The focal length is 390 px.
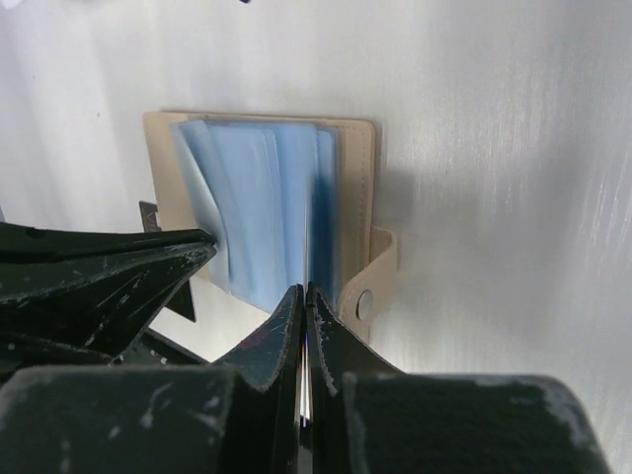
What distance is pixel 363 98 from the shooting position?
0.14 metres

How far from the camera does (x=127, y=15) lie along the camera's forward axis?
22.7cm

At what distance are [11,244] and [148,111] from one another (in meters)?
0.12

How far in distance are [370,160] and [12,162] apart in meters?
0.52

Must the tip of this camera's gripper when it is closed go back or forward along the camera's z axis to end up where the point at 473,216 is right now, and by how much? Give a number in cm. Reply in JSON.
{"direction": "back", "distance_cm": 1.9}

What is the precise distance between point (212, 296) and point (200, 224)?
5.5 cm

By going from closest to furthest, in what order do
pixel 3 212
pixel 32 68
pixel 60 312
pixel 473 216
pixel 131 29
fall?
pixel 473 216
pixel 60 312
pixel 131 29
pixel 32 68
pixel 3 212

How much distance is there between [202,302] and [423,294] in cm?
16.7

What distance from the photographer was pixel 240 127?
0.18 meters

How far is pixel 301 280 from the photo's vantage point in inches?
7.18

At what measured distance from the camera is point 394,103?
137 millimetres

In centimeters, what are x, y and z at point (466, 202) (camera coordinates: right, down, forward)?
(5.1, -1.3, 13.0)

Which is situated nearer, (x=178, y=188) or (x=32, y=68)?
(x=178, y=188)

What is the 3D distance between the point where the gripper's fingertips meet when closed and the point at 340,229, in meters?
0.03

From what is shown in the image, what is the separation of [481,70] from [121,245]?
0.17 m

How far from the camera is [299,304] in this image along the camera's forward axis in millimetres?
118

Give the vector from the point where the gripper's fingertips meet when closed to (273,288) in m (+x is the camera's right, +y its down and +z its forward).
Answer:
(-0.018, 0.005, 0.050)

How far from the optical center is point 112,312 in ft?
0.64

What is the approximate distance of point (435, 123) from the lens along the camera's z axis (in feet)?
0.42

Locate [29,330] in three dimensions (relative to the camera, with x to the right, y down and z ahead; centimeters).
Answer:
(-12.5, 3.9, 16.7)

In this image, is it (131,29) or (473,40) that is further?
(131,29)

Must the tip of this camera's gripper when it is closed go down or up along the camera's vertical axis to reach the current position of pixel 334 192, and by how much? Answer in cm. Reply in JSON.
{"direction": "up", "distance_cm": 4.0}

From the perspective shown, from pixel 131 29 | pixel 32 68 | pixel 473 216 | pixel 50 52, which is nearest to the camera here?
pixel 473 216

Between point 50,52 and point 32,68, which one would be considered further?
point 32,68

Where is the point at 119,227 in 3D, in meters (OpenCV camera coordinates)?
(-0.162, -0.010, 0.319)

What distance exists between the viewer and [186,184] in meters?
0.22

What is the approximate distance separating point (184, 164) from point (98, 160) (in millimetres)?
142
